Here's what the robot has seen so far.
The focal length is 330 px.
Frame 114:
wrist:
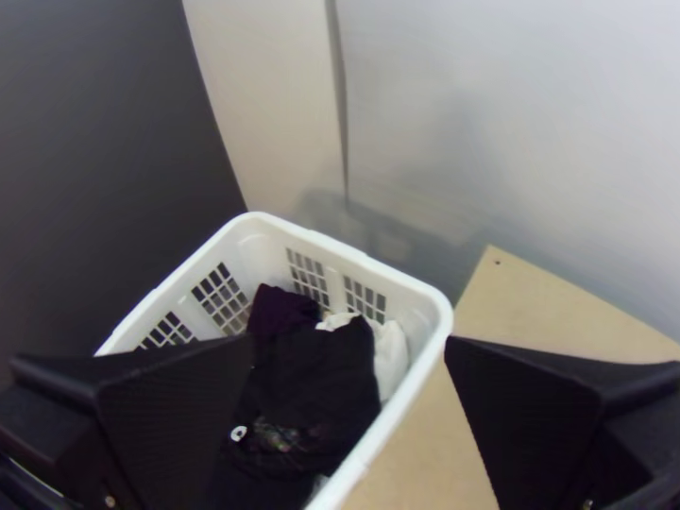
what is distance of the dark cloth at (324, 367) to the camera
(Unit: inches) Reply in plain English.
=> Close to 17in.
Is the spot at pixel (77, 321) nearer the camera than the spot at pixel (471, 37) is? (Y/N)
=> N
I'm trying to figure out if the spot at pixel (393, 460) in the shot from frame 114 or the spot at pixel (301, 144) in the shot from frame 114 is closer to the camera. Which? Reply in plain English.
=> The spot at pixel (393, 460) in the shot from frame 114 is closer to the camera.
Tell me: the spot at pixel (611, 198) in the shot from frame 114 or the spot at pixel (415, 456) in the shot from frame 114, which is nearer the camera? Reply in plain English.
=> The spot at pixel (415, 456) in the shot from frame 114 is nearer.
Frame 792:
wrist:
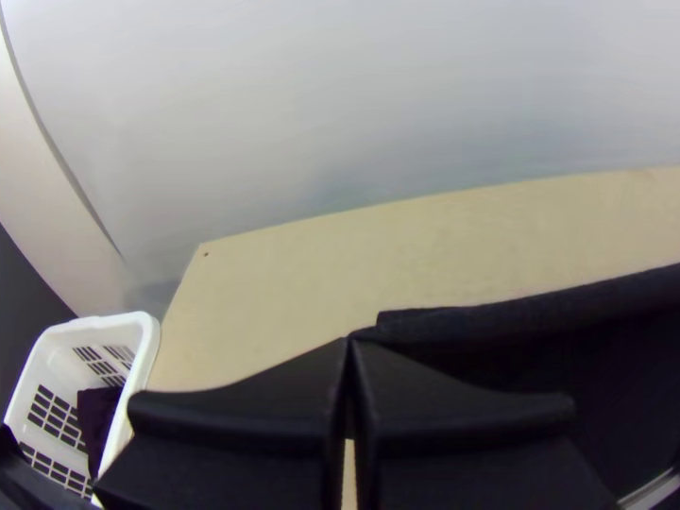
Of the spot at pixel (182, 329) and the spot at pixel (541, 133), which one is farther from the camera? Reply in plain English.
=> The spot at pixel (541, 133).
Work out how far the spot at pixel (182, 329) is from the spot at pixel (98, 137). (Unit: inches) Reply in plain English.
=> approx 17in
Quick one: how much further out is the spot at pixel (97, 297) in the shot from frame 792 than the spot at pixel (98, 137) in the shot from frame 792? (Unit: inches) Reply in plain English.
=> Around 14in deeper.
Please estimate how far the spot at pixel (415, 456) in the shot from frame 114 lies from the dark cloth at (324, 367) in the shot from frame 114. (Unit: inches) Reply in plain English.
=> I get 8in.
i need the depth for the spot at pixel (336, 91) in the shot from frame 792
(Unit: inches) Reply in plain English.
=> The spot at pixel (336, 91) in the shot from frame 792 sits about 15in away.
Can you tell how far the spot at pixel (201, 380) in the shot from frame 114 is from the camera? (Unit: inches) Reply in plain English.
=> About 3in from the camera.
